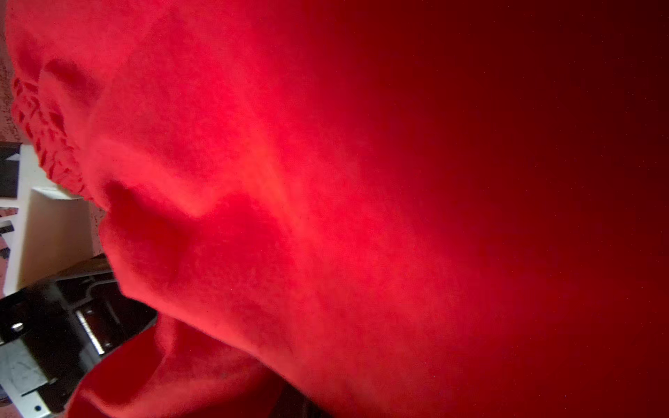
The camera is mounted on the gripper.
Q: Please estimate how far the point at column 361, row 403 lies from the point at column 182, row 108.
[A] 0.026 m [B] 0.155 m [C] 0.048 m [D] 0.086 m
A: D
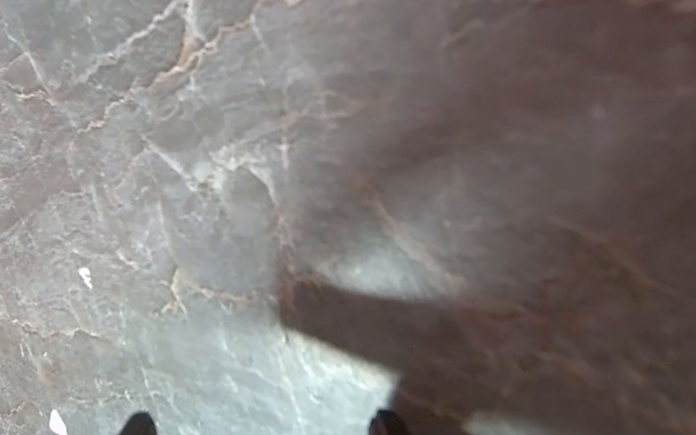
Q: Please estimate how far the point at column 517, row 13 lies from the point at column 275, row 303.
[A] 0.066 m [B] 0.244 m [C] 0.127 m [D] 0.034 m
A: A
